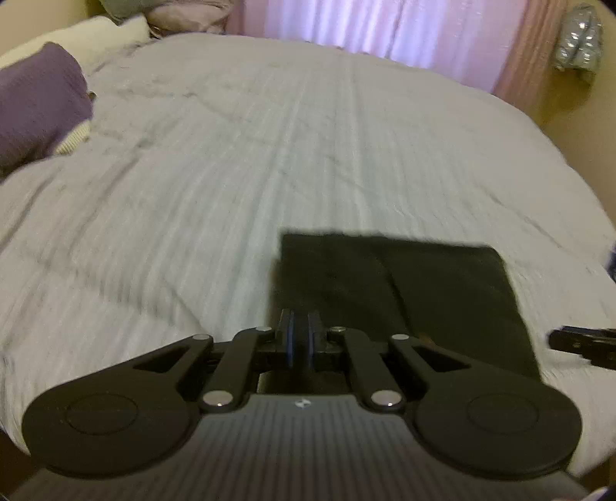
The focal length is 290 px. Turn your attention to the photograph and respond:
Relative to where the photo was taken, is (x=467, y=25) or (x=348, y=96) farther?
(x=467, y=25)

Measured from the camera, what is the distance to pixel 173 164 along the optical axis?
370 mm

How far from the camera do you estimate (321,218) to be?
348mm

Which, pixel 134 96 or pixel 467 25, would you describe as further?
pixel 467 25

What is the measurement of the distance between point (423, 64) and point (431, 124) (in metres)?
1.361

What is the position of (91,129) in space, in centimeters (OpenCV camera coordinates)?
(-39.8, -21.6, 40.1)

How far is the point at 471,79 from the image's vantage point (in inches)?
58.46

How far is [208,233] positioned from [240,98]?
1.317 feet

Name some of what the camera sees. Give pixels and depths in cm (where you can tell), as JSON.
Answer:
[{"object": "pale ribbed bedspread", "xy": [230, 173], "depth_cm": 37.2}, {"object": "black garment", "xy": [423, 292]}, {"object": "purple pillow", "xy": [39, 108]}]

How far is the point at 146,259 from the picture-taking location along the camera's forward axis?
263 mm

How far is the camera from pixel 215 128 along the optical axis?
1.506 ft

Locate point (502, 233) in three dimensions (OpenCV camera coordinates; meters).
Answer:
(0.324, -0.016, 0.382)

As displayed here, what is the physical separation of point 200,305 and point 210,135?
12.59 inches

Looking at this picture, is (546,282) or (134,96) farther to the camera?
(134,96)

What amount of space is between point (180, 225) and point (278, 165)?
17.8cm

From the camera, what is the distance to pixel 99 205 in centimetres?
30.4

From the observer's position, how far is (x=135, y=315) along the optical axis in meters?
0.228

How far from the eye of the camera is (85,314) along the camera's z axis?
217 mm
